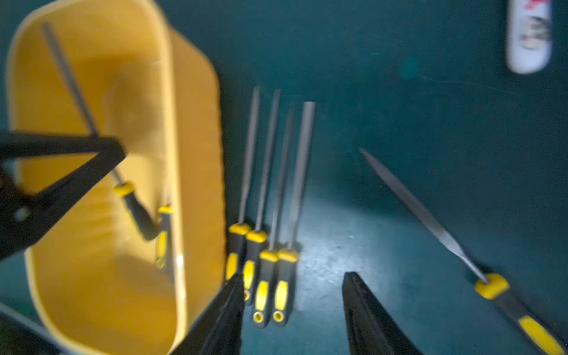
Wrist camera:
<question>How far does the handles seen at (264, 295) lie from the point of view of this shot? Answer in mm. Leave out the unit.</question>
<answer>172</answer>
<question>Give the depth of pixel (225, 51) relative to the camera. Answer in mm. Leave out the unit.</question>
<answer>185</answer>
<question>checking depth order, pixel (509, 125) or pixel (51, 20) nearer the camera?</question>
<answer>pixel (509, 125)</answer>
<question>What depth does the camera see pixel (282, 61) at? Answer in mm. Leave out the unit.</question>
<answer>172</answer>
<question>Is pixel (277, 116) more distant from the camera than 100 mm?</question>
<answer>Yep</answer>
